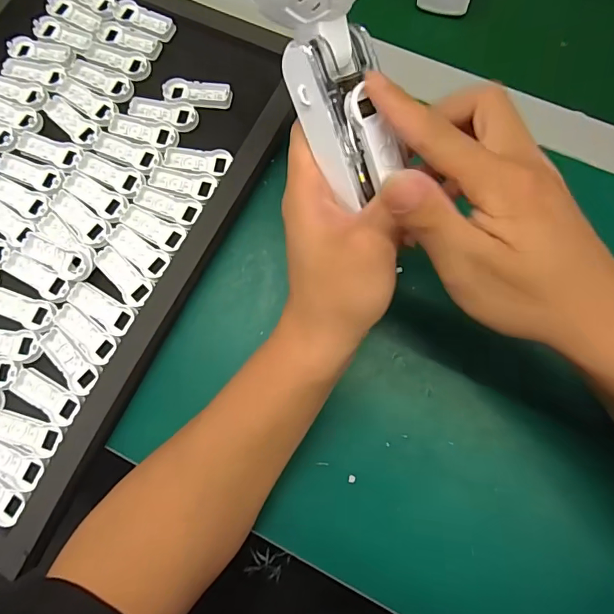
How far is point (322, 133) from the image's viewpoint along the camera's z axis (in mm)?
221

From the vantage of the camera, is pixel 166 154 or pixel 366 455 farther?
pixel 166 154

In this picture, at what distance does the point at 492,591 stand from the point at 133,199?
0.366 meters

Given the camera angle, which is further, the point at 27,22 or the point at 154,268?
the point at 27,22

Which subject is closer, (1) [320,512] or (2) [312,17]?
(2) [312,17]

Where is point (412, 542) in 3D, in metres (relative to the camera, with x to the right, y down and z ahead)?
(0.070, 0.154, 0.306)

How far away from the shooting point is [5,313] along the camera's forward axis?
12.97 inches

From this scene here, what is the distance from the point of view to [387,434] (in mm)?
318

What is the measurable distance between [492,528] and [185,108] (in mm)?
379

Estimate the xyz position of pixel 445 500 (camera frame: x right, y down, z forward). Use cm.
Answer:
(9.2, 12.8, 31.0)

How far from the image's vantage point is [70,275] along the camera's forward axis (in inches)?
12.78

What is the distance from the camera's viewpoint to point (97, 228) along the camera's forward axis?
0.339 m

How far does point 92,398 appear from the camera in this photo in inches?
12.05

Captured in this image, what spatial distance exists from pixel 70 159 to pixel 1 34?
13.7 centimetres

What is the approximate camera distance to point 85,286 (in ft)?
1.080

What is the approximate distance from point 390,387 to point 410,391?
14 mm

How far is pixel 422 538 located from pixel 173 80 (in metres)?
0.390

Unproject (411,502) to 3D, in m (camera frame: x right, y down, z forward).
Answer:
(0.070, 0.130, 0.311)

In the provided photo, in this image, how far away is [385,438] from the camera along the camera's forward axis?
31.8 centimetres

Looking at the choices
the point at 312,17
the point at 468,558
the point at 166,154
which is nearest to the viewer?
the point at 312,17

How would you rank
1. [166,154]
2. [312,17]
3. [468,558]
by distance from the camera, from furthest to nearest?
[166,154]
[468,558]
[312,17]

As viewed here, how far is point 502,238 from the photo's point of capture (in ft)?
0.621

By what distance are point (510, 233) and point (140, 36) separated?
35.5 centimetres
